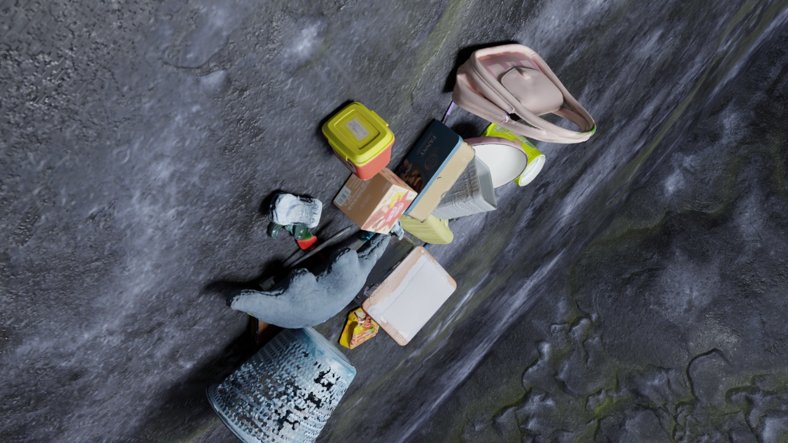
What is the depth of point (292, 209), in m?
0.84
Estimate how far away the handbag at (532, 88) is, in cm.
95.6
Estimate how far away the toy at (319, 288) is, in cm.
97.4
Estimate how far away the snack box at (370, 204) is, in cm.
96.0
